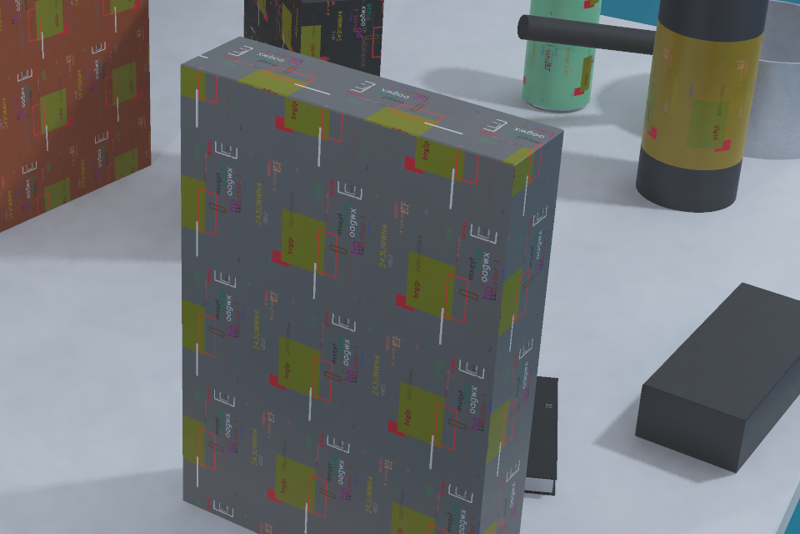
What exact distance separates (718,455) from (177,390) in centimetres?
36.8

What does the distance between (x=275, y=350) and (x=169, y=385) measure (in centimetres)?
23.0

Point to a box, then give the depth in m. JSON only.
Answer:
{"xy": [357, 298], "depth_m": 0.931}

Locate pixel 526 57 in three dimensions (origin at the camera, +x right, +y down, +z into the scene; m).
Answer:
(0.120, -0.199, 1.640)

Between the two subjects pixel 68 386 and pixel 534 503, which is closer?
pixel 534 503

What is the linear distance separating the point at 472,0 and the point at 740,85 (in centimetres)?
54.2

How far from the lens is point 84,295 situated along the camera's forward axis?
4.228 feet

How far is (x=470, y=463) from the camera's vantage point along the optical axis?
93.4cm

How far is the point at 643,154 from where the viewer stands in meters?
1.481

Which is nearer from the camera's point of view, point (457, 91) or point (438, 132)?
point (438, 132)

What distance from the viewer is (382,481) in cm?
97.4

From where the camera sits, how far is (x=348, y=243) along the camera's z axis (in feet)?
3.015

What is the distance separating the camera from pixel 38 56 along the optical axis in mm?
1338

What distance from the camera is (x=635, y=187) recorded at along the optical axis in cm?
150.7

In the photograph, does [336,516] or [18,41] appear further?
[18,41]

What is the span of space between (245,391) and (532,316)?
18.7 centimetres

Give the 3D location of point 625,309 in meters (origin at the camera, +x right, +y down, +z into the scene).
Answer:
(0.172, 0.032, 1.316)

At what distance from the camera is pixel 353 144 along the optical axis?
0.891 metres
